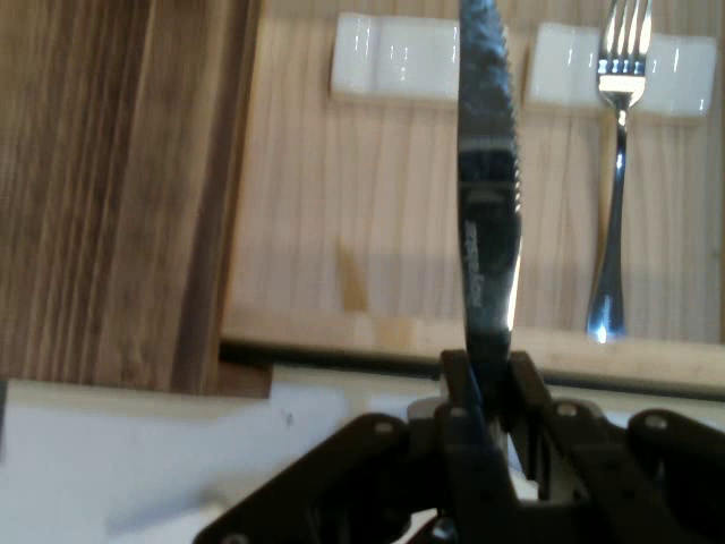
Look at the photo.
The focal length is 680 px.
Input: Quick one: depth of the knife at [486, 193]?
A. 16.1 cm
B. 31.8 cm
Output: A
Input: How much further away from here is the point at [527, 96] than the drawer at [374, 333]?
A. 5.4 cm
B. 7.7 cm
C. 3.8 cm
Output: B
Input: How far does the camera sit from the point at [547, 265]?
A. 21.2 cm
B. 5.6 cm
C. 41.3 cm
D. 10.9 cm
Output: C
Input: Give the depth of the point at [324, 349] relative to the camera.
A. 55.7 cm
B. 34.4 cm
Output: B
